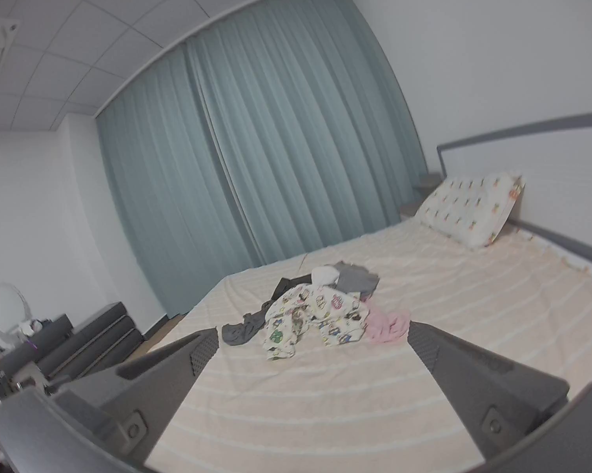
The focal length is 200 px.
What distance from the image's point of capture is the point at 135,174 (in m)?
1.91

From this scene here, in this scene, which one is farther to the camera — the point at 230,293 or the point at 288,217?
the point at 288,217

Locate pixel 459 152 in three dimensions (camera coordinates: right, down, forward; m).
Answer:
(0.985, -0.504, 0.942)

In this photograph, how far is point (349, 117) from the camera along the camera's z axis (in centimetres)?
149.9

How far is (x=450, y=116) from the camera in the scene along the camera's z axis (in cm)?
91.9

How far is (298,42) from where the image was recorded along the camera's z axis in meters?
1.36

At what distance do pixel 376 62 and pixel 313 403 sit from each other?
2.21 m

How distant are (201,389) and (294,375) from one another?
1.111 ft

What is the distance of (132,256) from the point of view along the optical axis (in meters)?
2.14

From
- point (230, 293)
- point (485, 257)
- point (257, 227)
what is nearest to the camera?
point (485, 257)

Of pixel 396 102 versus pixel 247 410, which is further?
pixel 396 102

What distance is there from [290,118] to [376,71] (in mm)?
873

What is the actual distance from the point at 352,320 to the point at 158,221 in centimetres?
223.6

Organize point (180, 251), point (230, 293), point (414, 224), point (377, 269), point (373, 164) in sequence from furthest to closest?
point (180, 251), point (373, 164), point (230, 293), point (414, 224), point (377, 269)

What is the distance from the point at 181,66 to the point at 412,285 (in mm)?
2675

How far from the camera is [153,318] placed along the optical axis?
2.18m

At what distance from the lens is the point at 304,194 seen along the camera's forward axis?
1724 mm

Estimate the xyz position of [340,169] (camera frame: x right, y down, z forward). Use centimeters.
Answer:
(37.1, -55.9, 161.7)

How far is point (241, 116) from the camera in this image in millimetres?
1614

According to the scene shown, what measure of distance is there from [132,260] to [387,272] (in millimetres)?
2759

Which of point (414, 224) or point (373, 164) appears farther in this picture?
point (373, 164)

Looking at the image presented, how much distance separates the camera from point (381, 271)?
34.01 inches

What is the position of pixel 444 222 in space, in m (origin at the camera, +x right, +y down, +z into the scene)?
(0.758, -0.066, 0.886)
